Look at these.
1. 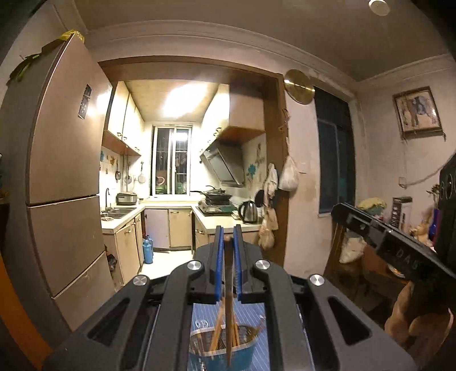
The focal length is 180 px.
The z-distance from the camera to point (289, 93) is 1.29 metres.
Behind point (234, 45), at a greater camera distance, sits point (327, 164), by 0.40 metres.
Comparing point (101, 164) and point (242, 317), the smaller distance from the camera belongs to point (242, 317).
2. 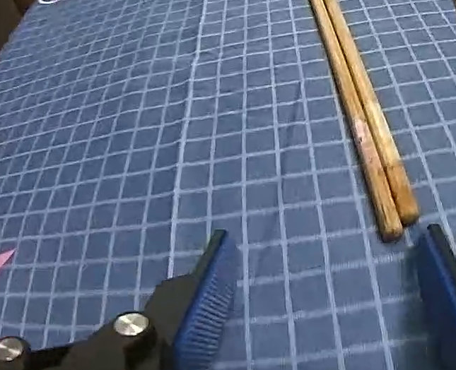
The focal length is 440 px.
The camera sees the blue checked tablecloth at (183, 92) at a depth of 0.20 metres.
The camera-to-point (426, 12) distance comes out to 0.19 metres.
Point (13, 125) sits 0.23 metres from the camera.
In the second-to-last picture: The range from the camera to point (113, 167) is 2.33 metres.
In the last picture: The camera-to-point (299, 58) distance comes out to 0.19 metres.
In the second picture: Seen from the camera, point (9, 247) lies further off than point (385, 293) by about 0.06 metres.
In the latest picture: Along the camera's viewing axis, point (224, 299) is 0.12 metres out.
